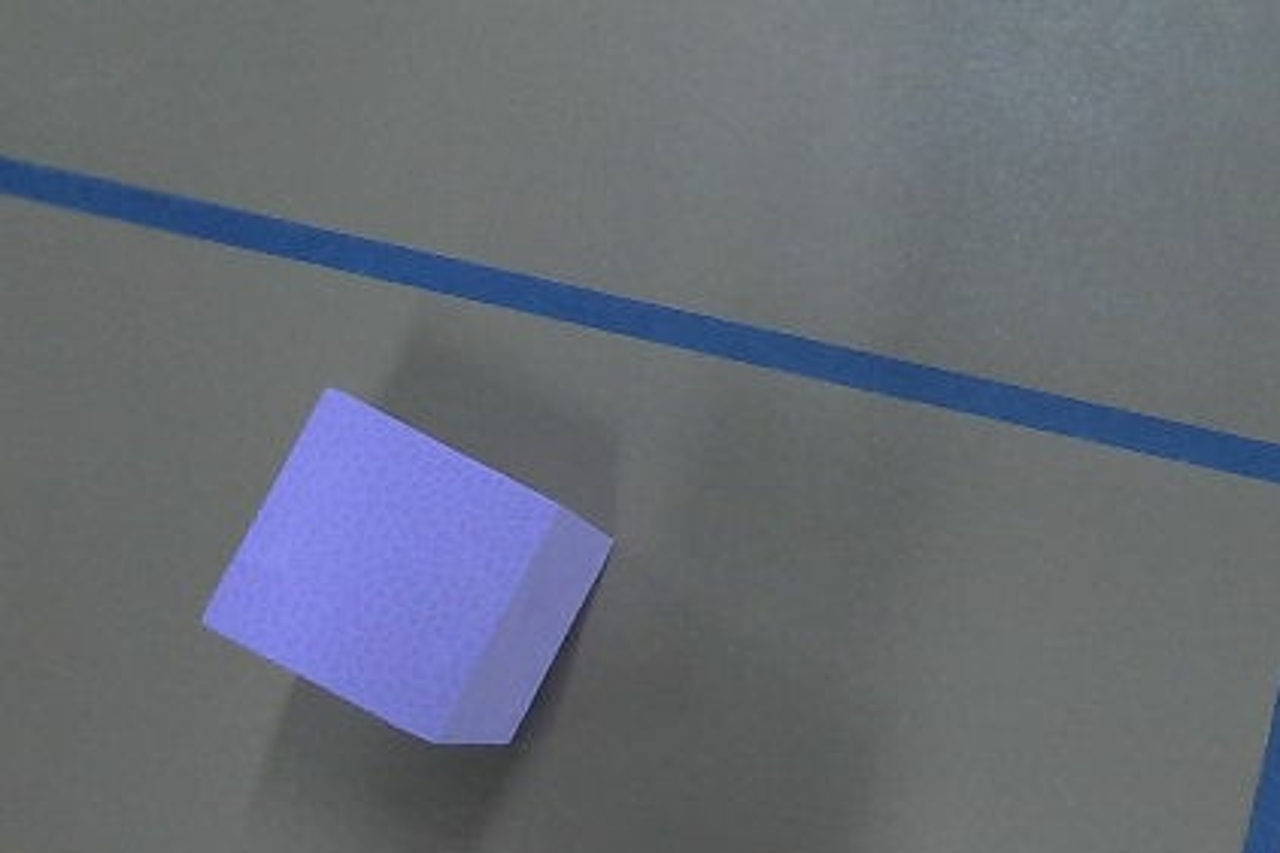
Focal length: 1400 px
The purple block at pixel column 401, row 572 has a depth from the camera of 12 inches.
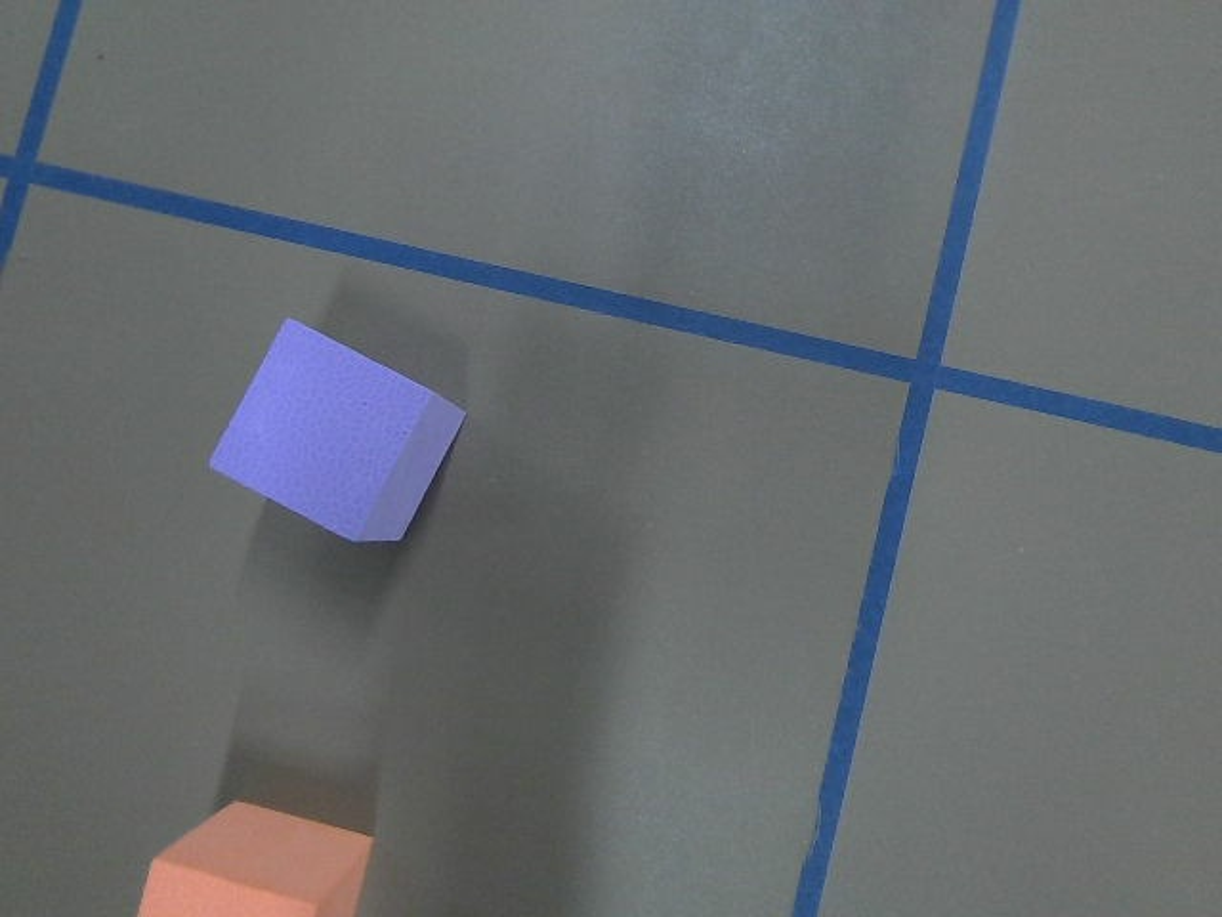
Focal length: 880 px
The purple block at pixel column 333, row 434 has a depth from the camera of 12 inches.
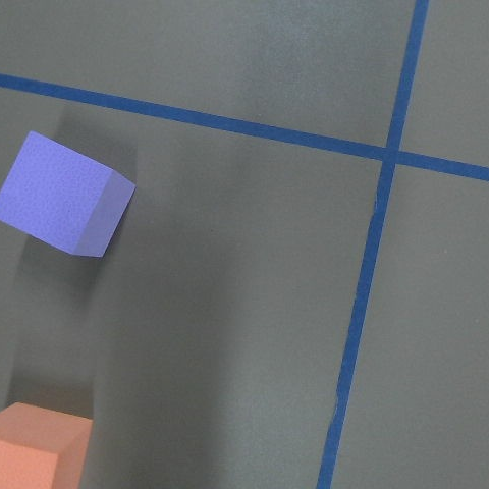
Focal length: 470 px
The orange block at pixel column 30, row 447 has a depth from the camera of 12 inches.
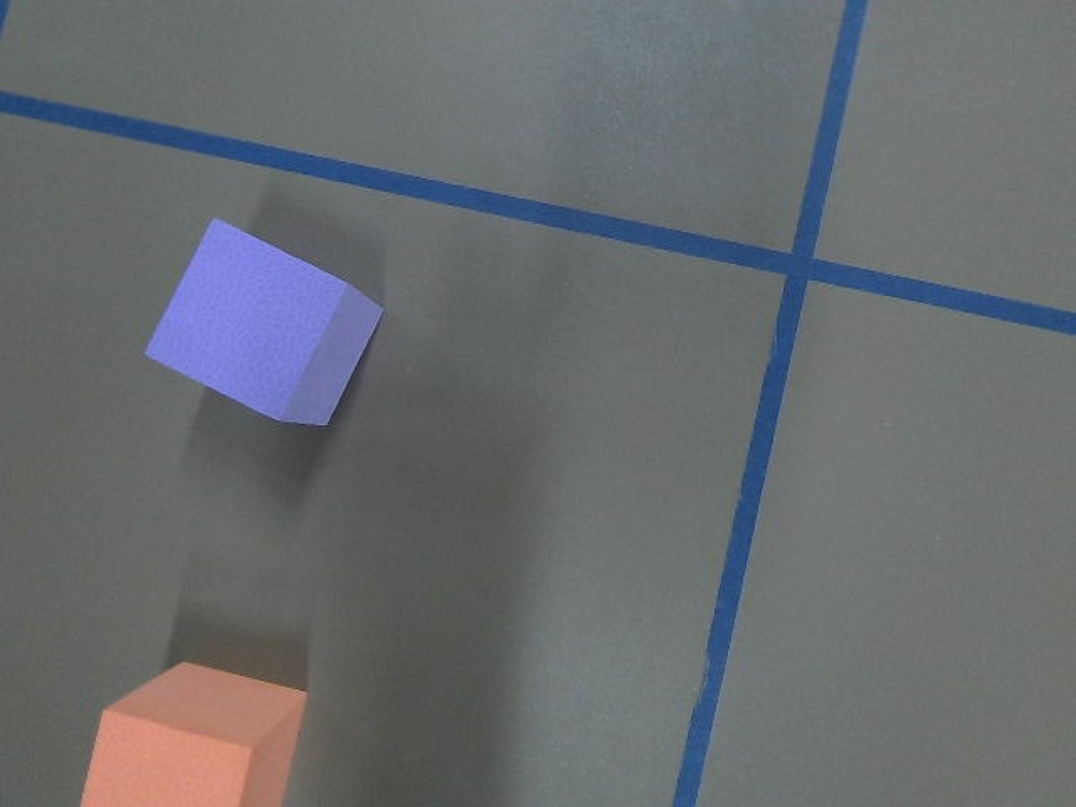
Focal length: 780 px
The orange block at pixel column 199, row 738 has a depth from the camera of 12 inches.
